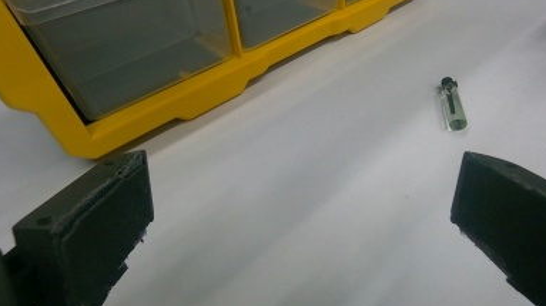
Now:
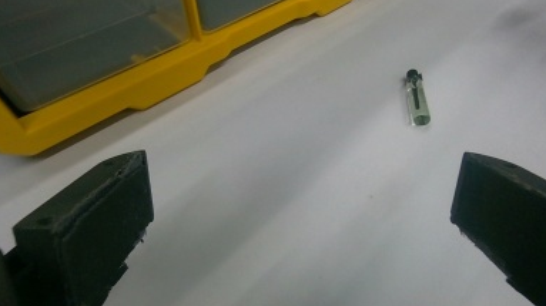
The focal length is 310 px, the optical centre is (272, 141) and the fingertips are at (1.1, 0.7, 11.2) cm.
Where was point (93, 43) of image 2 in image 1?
[147, 61]
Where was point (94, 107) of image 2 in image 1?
[147, 117]
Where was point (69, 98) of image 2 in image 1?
[126, 109]
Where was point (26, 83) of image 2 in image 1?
[92, 96]
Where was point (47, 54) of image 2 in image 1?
[111, 71]
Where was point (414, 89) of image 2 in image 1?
[449, 96]
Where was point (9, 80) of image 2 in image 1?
[81, 94]
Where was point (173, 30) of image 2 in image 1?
[216, 49]
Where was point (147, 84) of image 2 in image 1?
[193, 97]
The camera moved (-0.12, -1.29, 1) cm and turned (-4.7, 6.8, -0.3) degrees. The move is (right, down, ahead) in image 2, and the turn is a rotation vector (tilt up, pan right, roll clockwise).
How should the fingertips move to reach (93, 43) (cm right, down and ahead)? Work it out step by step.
Same point in image 1: (147, 61)
Lens distortion: small
With the camera's turn undone = (147, 61) rotated by (4.7, -6.8, 0.3) degrees = (98, 27)
Shift in y = 27 − 43 = -16 px
Pixels from centre = 27 − 141 = -114 px
Depth = (focal length × move down − pixels from centre × move ahead) ÷ shift = (310 × (-1.29) − (-114) × 1) ÷ (-16) = (-399.9 − (-114)) ÷ (-16) = -285.9 ÷ (-16) = 17.9 cm
Right of the camera ≈ -10.5 cm
Down from the camera ≈ -5.7 cm
From the fingertips = (right, down, depth) − fingertips = (-10.5, -5.7, 17.9) − (1.1, 0.7, 11.2) = (-11.6, -6.4, 6.7) cm
Would the fingertips close on that exact spot? no
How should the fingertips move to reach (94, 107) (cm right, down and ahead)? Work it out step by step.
Same point in image 1: (147, 117)
Lens distortion: small
With the camera's turn undone = (147, 117) rotated by (4.7, -6.8, 0.3) degrees = (100, 88)
Shift in y = 88 − 107 = -19 px
Pixels from centre = 88 − 141 = -53 px
Depth = (focal length × move down − pixels from centre × move ahead) ÷ shift = (310 × (-1.29) − (-53) × 1) ÷ (-19) = (-399.9 − (-53)) ÷ (-19) = -346.9 ÷ (-19) = 18.3 cm
Right of the camera = (x − centre x) × depth ÷ focal length = (94 − 272) × 18.3 ÷ 310 = -10.5 cm
Down from the camera = (y − centre y) × depth ÷ focal length = (107 − 141) × 18.3 ÷ 310 = -2.0 cm
From the fingertips = (right, down, depth) − fingertips = (-10.5, -2.0, 18.3) − (1.1, 0.7, 11.2) = (-11.6, -2.7, 7.1) cm
Would the fingertips close on that exact spot? no
